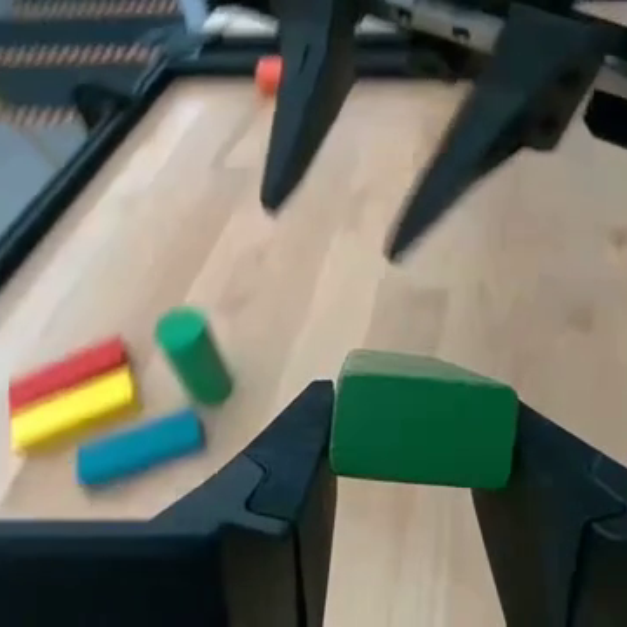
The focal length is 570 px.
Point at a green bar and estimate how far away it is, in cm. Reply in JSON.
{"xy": [425, 418], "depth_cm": 7.4}
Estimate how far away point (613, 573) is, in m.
0.054
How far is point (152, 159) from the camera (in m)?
0.543
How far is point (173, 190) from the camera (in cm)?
50.5
